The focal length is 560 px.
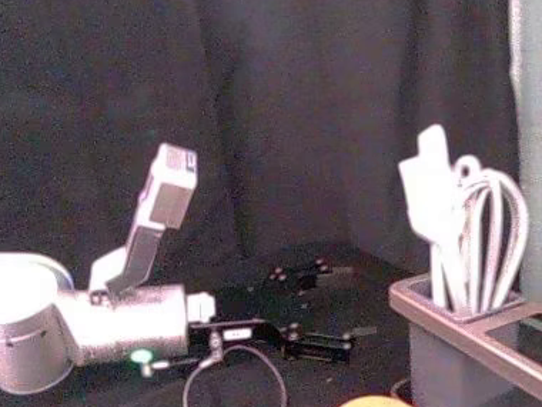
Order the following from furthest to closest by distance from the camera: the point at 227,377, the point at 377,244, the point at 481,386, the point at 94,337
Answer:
the point at 377,244, the point at 227,377, the point at 94,337, the point at 481,386

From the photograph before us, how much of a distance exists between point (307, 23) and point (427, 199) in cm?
60.3

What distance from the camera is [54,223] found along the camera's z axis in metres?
0.840

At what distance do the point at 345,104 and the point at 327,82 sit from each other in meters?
0.049

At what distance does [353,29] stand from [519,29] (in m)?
0.277

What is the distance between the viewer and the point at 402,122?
3.045ft

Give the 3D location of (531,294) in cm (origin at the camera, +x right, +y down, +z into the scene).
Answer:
(47.3, 16.6, 97.0)

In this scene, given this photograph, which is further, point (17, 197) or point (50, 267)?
point (17, 197)

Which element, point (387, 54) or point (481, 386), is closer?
point (481, 386)

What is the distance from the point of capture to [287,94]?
882mm

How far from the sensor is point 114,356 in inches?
17.05

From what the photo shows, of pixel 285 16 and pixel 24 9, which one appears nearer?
pixel 24 9

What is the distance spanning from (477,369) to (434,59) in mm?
692

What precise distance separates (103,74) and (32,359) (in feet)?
1.603

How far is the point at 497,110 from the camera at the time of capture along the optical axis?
2.952 feet

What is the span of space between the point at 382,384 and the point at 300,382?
0.081 meters

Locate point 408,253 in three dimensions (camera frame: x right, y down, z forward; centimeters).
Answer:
(24.9, 9.0, 99.3)

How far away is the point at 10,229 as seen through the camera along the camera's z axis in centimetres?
82.8

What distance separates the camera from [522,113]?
36.04 inches

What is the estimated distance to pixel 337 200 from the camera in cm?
95.8

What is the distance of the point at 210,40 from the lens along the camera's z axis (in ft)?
2.721

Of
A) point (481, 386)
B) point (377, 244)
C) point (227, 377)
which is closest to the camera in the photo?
point (481, 386)

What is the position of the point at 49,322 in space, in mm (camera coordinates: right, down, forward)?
(-155, 84, 412)
